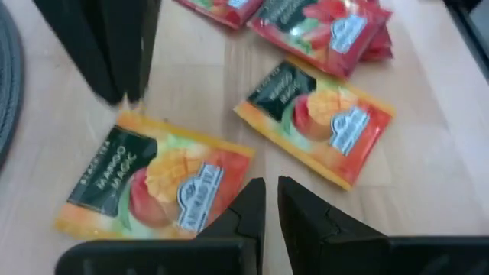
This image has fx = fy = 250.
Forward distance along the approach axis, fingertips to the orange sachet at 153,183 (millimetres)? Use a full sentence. The gripper's remaining advance to be level with the orange sachet at 153,183 is 12 mm.
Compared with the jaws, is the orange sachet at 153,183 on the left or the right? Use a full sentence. To bring the tool in line with the orange sachet at 153,183, nudge it left.
